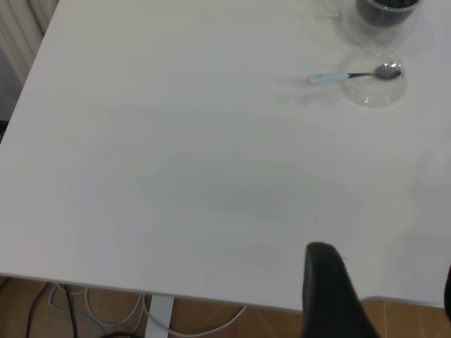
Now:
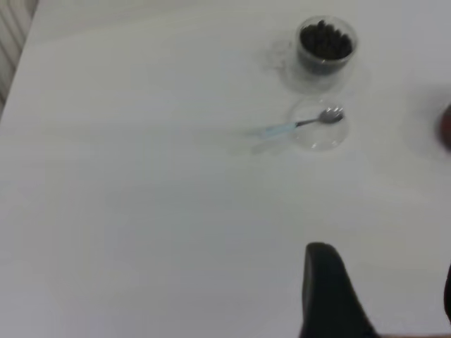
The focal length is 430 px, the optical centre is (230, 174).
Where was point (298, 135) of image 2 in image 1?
[351, 88]
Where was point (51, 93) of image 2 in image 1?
[94, 26]
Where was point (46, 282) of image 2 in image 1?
[75, 213]
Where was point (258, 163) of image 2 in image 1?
[304, 114]
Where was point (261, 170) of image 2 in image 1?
[307, 121]
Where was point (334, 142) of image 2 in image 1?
[389, 98]
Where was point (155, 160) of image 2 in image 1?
[195, 102]
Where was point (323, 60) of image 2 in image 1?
[385, 7]
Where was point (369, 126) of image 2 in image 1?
[430, 85]
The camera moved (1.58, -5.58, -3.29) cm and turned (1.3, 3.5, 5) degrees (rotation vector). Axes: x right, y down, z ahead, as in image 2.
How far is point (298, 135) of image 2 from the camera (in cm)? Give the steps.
Same point in image 1: (351, 88)
Lens distortion: small
Corrected for the turn = (351, 88) rotated by (-1.3, -3.5, -5) degrees = (315, 90)
Parallax in y = 90 - 135 = -45 px
Pixels from centre = 90 - 174 = -84 px
Depth = (focal length * move down - pixels from centre * move ahead) / parallax = (430 * (-5.58) - (-84) * (-3.29)) / (-45) = (-2399.4 - 276.36) / (-45) = -2675.76 / (-45) = 59.5 cm
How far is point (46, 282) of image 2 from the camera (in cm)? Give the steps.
Same point in image 1: (75, 213)
Lens distortion: small
Corrected for the turn = (75, 213) rotated by (-1.3, -3.5, -5) degrees = (49, 239)
Parallax in y = 239 - 282 = -43 px
Pixels from centre = 239 - 174 = 65 px
Depth = (focal length * move down - pixels from centre * move ahead) / parallax = (430 * (-5.58) - 65 * (-3.29)) / (-43) = (-2399.4 - (-213.85)) / (-43) = -2185.55 / (-43) = 50.8 cm
